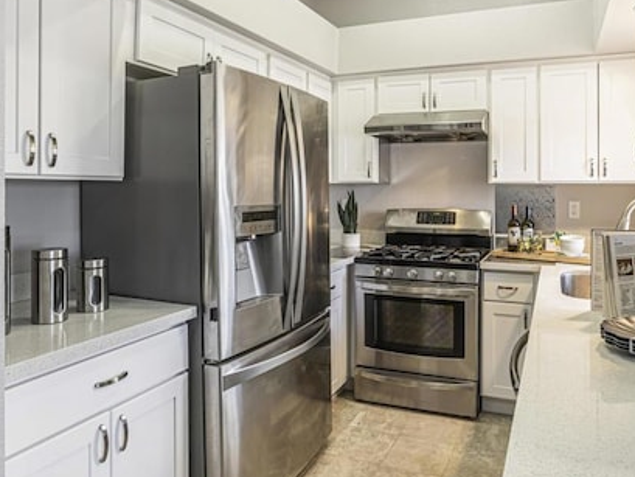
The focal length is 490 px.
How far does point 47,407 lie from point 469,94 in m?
2.75

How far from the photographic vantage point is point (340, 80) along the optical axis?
3.49 m

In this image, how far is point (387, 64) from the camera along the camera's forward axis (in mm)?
3252

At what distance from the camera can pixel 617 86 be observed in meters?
2.70

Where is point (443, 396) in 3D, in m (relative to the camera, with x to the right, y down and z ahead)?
(0.75, 0.94, 2.92)

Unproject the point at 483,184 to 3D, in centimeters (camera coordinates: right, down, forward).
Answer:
(119, -39, 340)

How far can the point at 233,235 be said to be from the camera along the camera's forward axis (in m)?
1.89

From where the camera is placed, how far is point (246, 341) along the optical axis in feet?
6.51

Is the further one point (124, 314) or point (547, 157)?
point (547, 157)

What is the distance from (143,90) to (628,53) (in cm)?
262

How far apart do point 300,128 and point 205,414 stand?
122cm

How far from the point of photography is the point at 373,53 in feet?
10.8

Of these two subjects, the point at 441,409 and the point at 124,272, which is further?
the point at 441,409

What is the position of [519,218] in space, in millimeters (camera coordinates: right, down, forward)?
(1409, -141, 3296)

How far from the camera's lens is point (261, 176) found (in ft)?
6.64

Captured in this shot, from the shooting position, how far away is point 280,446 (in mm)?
2194

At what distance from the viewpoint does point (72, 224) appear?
2.21m

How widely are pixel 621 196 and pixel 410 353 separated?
1.73 metres

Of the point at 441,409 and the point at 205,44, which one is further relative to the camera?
the point at 441,409

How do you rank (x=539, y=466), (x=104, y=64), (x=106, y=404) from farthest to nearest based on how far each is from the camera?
(x=104, y=64) → (x=106, y=404) → (x=539, y=466)

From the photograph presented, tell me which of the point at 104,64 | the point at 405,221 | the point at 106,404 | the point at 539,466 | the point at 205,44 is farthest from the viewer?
the point at 405,221

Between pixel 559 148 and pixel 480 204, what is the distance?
2.28 feet

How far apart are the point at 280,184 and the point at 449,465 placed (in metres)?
1.60
